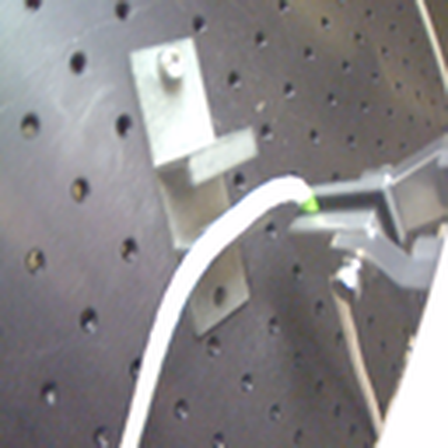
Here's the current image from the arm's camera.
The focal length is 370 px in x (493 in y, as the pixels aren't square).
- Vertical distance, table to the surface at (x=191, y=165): 3 cm
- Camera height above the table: 13 cm
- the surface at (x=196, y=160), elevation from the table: 3 cm
